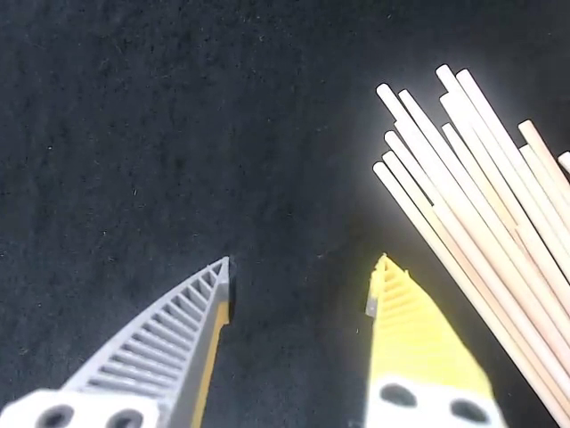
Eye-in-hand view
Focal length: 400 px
Input: Please compare the point at (79, 15) and the point at (390, 244) and say which is nearer to the camera.
Output: The point at (390, 244), by the look of it.
Input: Please compare the point at (423, 248) and the point at (48, 224) and say which is nearer to the camera.
Output: The point at (423, 248), by the look of it.
Input: How far off is the point at (48, 224) from the point at (390, 244)?
Output: Looks like 7.4 in.
